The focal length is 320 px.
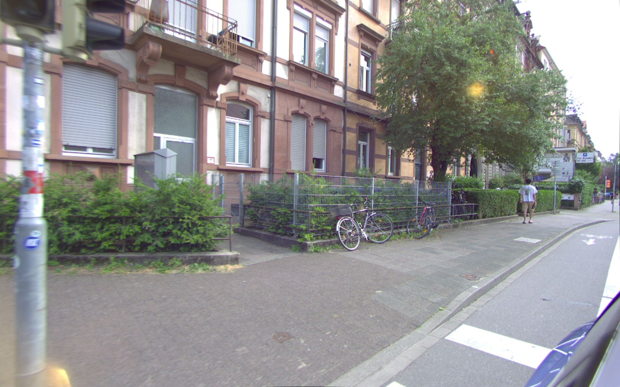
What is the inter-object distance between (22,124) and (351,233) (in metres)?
7.17

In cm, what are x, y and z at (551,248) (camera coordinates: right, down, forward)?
(607, 140, 792)

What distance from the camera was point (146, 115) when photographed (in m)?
8.28

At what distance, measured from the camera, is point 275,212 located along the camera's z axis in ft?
23.6

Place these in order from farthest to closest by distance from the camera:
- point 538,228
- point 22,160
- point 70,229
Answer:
point 538,228 → point 22,160 → point 70,229

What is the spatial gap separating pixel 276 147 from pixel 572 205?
25229 millimetres

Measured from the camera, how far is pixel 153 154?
6484 mm

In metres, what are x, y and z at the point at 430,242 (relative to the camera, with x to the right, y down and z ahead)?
(3.03, 1.23, 7.75)

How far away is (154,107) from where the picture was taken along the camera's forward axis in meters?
8.59

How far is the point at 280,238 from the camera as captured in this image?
6945 millimetres

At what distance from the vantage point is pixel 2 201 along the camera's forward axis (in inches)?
200

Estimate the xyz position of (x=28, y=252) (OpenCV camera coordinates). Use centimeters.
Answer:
(-419, 90, 484)

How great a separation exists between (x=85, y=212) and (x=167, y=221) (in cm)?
120

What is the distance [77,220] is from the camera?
5.05 meters

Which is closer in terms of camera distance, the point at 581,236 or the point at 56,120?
the point at 56,120

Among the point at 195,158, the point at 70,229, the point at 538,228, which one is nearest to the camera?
the point at 70,229

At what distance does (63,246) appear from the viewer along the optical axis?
5012 millimetres

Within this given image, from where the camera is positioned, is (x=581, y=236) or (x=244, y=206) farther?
(x=581, y=236)

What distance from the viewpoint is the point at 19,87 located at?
21.6 feet

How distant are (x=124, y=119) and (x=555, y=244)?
11.6m

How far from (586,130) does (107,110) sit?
100874mm

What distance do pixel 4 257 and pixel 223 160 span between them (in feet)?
19.0

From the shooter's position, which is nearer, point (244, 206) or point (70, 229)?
point (70, 229)
